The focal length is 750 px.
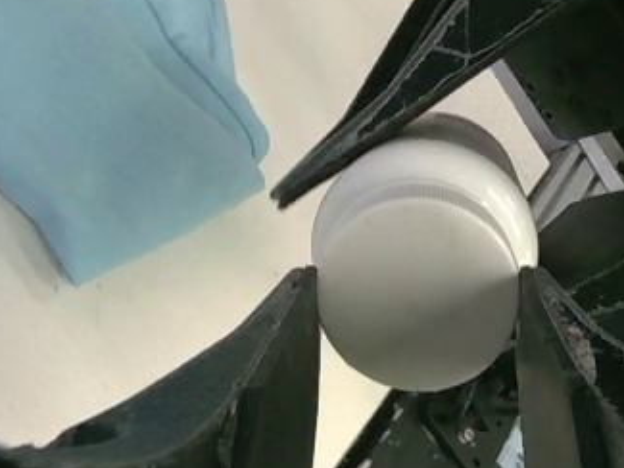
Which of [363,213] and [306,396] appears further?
[363,213]

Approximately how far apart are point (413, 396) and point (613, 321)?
13.8 centimetres

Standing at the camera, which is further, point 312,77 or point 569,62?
point 312,77

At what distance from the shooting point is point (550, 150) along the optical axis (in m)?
0.76

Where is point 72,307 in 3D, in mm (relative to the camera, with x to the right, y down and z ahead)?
(-110, 34, 373)

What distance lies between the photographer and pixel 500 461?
5.9cm

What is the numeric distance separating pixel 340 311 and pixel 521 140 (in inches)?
23.36

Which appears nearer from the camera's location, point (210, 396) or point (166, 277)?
point (210, 396)

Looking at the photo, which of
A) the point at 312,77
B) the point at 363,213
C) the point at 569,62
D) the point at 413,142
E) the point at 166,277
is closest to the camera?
the point at 363,213

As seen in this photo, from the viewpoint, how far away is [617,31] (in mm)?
164

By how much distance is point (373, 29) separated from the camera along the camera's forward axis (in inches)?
23.56

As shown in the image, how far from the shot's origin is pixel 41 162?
0.36 meters

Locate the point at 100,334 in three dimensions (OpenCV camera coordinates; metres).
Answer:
(-0.098, 0.047, 0.378)

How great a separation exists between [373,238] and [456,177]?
0.02 m

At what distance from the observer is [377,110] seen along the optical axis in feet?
0.54

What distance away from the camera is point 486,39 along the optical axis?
0.491 feet

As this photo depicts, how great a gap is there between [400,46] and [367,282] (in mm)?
86

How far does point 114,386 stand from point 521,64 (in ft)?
0.85

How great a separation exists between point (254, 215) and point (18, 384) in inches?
6.39

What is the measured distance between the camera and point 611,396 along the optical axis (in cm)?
8.1

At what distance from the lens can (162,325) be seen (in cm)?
39.9

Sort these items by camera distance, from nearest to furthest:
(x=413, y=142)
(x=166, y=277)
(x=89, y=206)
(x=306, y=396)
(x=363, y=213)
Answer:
1. (x=306, y=396)
2. (x=363, y=213)
3. (x=413, y=142)
4. (x=89, y=206)
5. (x=166, y=277)

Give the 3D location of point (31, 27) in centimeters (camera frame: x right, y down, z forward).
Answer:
(-13.0, -9.7, 36.8)
